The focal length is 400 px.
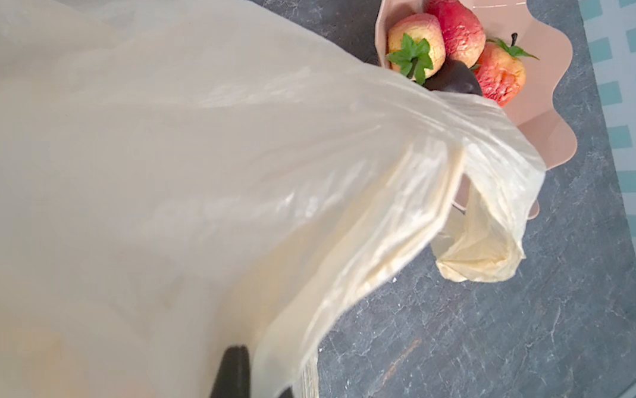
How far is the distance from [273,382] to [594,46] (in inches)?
29.59

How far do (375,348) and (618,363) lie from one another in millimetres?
397

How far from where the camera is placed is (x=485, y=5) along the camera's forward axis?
1.425 ft

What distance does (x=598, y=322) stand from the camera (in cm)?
58.7

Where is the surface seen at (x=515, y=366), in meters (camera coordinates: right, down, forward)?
(0.200, 0.160, 0.490)

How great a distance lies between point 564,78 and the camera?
1.903 ft

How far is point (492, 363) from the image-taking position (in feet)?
1.54

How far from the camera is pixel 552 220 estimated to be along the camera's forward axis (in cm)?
54.7

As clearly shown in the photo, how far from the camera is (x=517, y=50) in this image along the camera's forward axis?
428 mm

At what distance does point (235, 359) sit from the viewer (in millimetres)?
89

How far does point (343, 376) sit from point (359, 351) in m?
0.02

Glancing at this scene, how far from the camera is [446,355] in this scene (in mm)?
431

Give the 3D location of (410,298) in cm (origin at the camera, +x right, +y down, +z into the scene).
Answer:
(8.0, 8.3, 40.7)

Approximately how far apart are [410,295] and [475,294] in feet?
0.30

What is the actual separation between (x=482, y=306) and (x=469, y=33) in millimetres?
257

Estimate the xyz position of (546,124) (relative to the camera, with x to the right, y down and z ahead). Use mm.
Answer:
(223, -74, 445)

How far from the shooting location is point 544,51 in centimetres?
44.6
